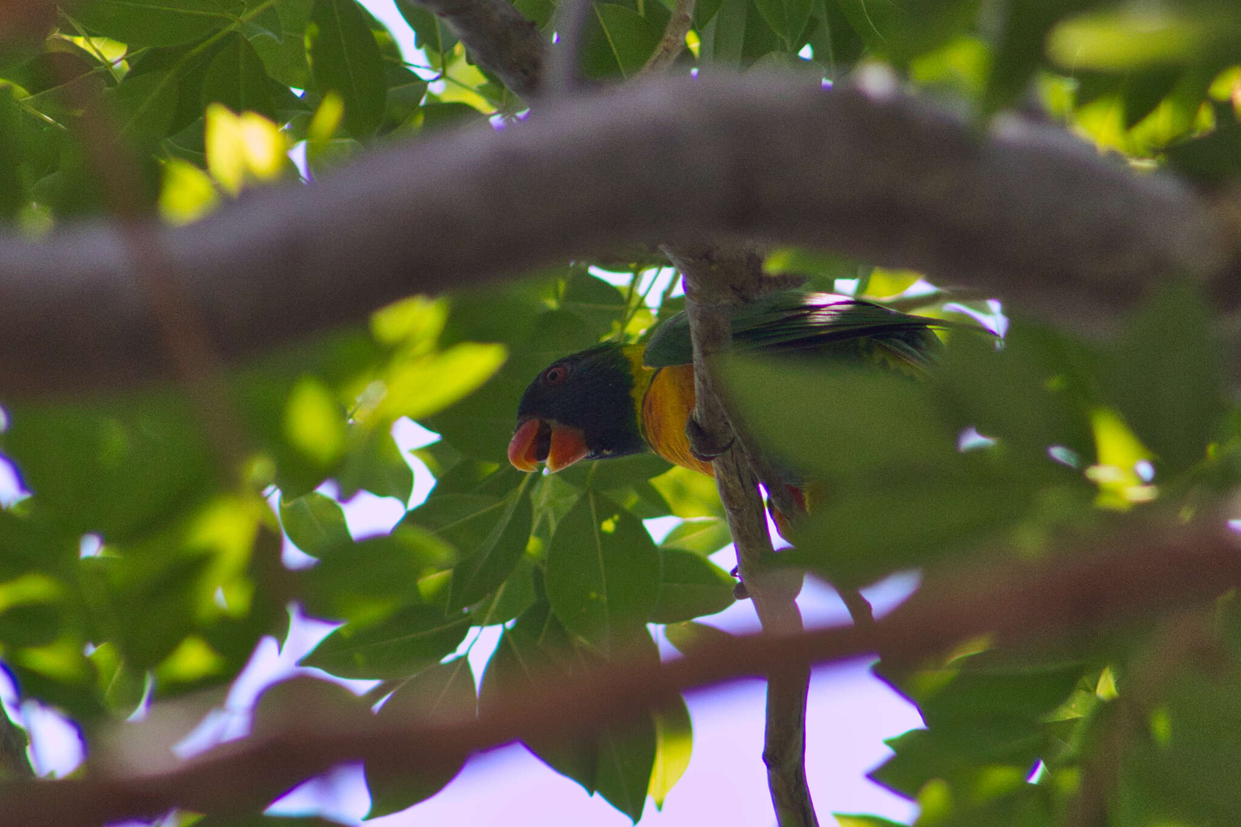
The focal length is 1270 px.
How far into the scene is the sunlit leaf seen at <390, 645>, counting from the camera? No need to be exact. about 47 cm
How far into the scene is the lorikeet seen at <662, 377>, counting from the camera? No need to be exact. about 66 cm
Let me know whether the lorikeet seen at <662, 377> exceeds 10 cm in width. Answer yes or no. no
